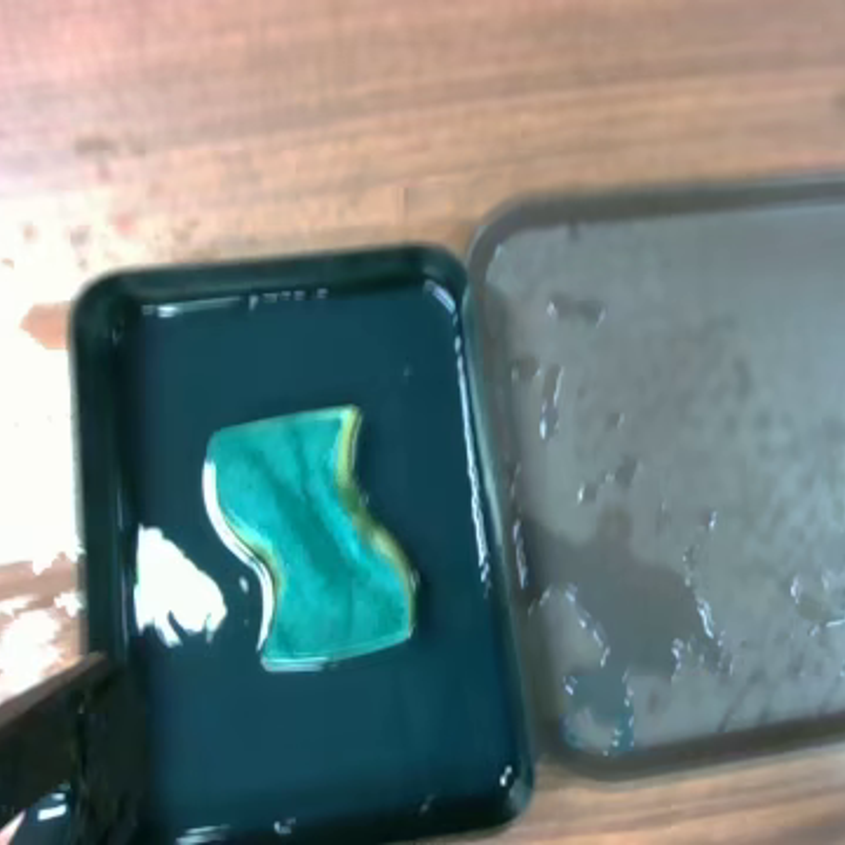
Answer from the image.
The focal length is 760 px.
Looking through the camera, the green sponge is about 34.6 centimeters away.
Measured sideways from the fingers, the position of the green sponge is 10.8 centimeters left.
